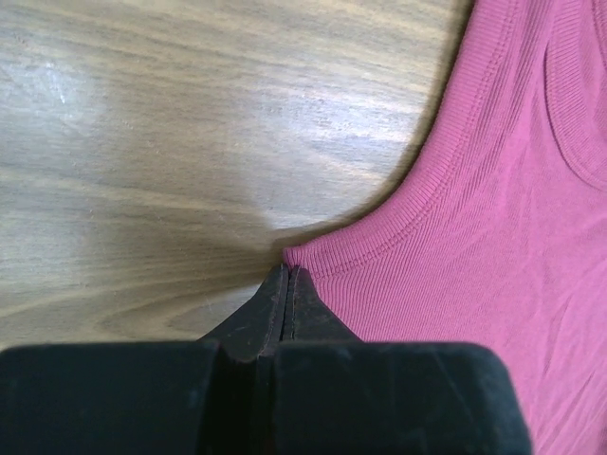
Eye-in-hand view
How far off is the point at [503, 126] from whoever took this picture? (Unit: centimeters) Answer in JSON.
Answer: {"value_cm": 16.6}
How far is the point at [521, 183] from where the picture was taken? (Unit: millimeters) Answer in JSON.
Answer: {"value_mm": 187}
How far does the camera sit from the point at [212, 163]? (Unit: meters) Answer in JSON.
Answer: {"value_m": 0.132}
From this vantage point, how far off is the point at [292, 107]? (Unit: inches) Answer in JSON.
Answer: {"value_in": 5.3}
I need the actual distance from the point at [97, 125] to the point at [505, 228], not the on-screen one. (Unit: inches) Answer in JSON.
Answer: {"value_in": 7.5}
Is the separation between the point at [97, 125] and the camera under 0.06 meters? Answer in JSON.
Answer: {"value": false}
